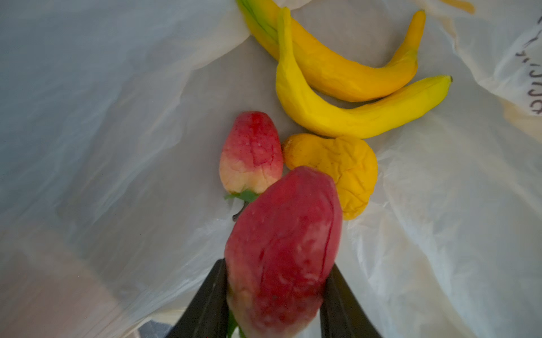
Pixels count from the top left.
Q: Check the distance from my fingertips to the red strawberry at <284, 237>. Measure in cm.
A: 3.3 centimeters away.
